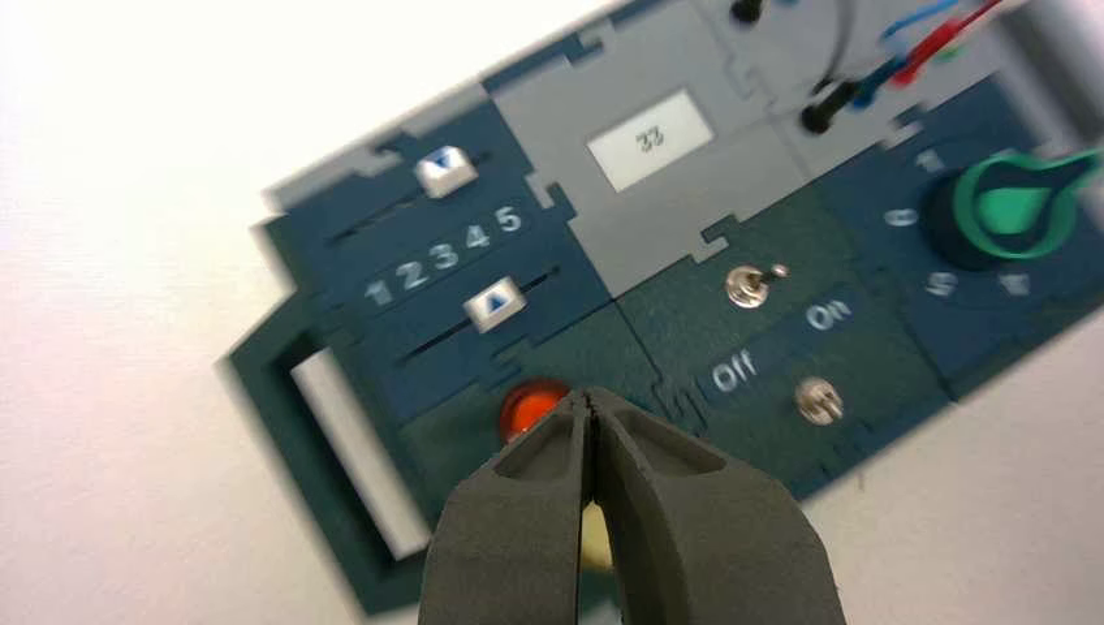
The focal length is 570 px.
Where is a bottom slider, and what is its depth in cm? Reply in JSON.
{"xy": [496, 301], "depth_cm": 22.1}
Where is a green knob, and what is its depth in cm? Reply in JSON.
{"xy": [1010, 210], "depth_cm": 21.6}
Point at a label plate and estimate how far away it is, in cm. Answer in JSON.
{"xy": [648, 138], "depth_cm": 23.7}
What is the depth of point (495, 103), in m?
0.23
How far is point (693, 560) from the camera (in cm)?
7.0
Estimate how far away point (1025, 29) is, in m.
0.25
